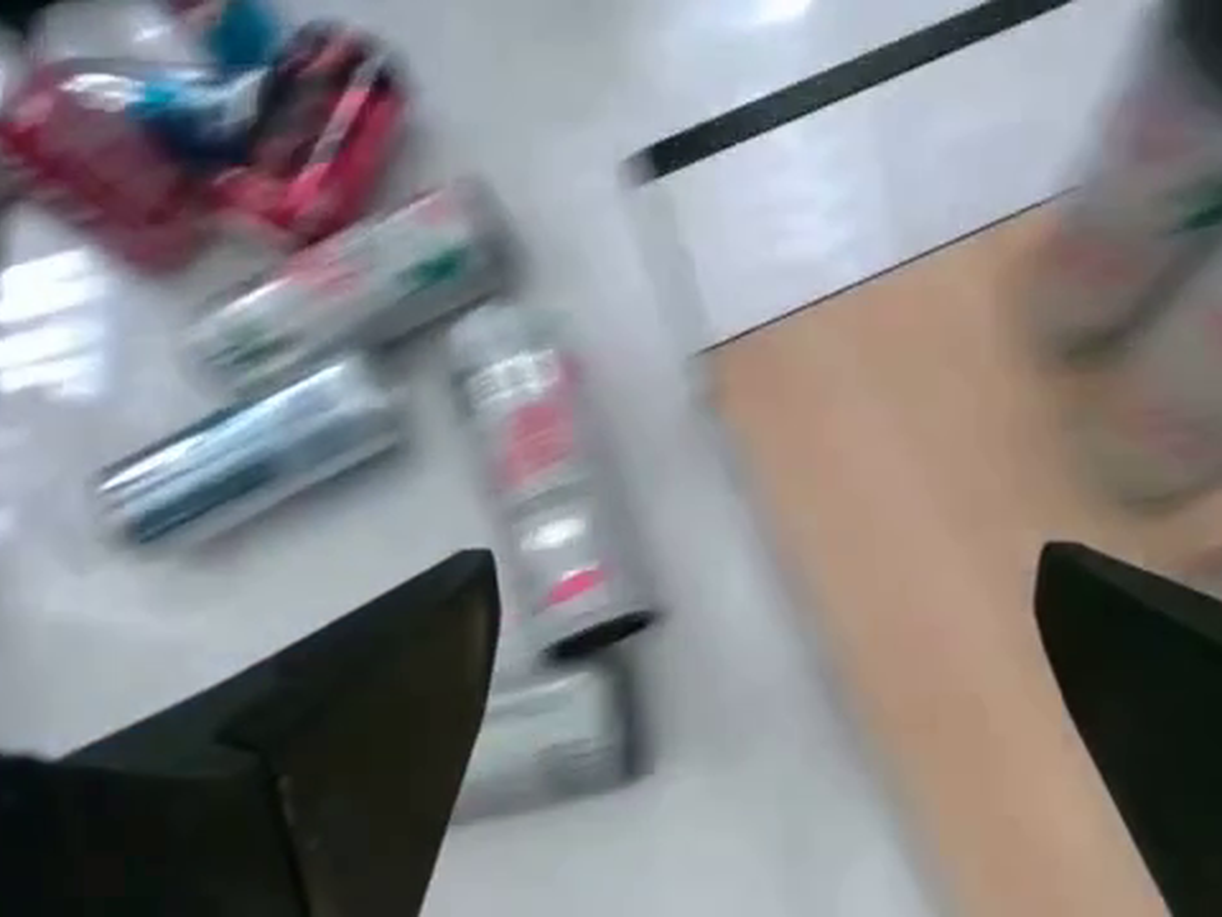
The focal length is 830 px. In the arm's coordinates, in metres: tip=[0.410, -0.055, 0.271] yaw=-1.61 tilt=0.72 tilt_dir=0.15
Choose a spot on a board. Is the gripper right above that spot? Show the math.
Board: pixel (950, 510)
Where the gripper would land: (812, 710)
Offset right in the picture ≈ 0.060 m
Offset up in the picture ≈ 0.074 m
Picture right, in the arm's axes = (cos(yaw), sin(yaw)) = (cos(-1.61), sin(-1.61)) = (-0.039, -0.999)
Picture up, in the arm's axes = (-sin(yaw), cos(yaw)) = (0.999, -0.039)
Move = offset right * picture right + offset up * picture up = 0.060 * (-0.039, -0.999) + 0.074 * (0.999, -0.039) = (0.072, -0.063) m
Target = tip + move = (0.410, -0.055) + (0.072, -0.063) = (0.482, -0.118) m
Length of the move = sqrt(0.072^2 + (-0.063)^2) = 0.096 m
Lined up (within 0.02 m)? 0.096 >= 0.02, so no
